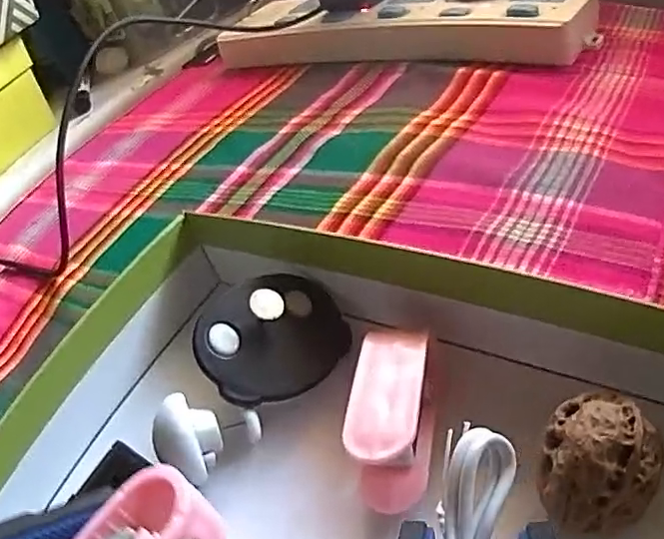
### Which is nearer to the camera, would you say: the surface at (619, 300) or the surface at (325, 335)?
the surface at (619, 300)

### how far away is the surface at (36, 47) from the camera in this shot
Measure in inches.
roughly 21.7 in

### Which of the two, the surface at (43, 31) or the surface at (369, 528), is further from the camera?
the surface at (43, 31)

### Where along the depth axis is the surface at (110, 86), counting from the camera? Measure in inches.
roughly 20.4 in

